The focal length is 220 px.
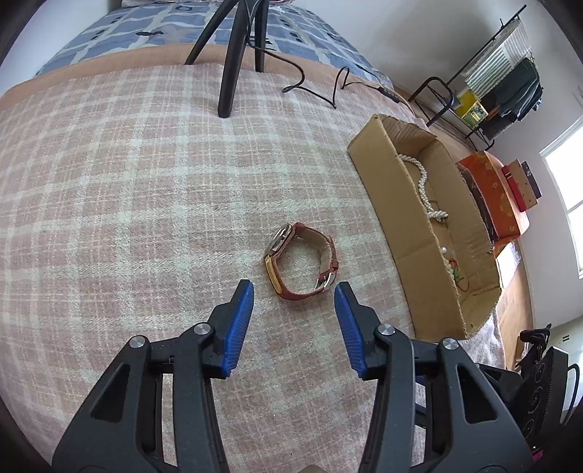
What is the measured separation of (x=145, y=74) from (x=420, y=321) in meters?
0.449

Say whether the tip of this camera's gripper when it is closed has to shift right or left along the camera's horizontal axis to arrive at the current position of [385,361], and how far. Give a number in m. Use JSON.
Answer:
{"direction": "right", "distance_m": 0.032}

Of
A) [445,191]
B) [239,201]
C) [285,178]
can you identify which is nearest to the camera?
[239,201]

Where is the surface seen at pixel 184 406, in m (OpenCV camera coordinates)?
(-0.030, 0.049, 0.042)

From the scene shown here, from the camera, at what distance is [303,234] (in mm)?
183

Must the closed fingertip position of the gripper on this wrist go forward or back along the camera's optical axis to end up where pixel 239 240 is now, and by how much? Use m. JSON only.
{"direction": "forward", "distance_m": 0.039}

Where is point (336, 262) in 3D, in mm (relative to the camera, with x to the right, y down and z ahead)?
(35, 26, 175)

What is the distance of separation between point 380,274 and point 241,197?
0.488 ft

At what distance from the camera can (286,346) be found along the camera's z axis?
0.150m

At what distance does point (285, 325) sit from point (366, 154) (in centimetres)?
19.4

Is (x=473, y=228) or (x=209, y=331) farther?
(x=473, y=228)

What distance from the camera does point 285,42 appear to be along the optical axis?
42.3 cm

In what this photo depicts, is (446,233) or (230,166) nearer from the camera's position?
(230,166)

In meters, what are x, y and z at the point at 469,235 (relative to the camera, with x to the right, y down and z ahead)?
(0.269, 0.009, 0.264)

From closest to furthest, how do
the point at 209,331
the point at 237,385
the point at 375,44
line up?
1. the point at 209,331
2. the point at 237,385
3. the point at 375,44

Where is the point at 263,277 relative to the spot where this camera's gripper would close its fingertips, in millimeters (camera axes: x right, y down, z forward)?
(-22, 1, 34)

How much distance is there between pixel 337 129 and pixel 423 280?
0.718 feet

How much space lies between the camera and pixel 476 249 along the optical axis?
0.834 feet

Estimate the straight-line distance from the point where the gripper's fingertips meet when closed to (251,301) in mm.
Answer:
28

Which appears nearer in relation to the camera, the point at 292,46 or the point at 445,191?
the point at 445,191

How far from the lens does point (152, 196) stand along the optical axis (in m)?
0.153

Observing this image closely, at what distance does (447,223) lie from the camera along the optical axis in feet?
0.966

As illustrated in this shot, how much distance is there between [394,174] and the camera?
201 millimetres

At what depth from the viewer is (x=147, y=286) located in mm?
129

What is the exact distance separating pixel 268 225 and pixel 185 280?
0.262 ft

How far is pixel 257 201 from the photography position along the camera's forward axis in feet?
0.620

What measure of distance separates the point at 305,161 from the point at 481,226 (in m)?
0.276
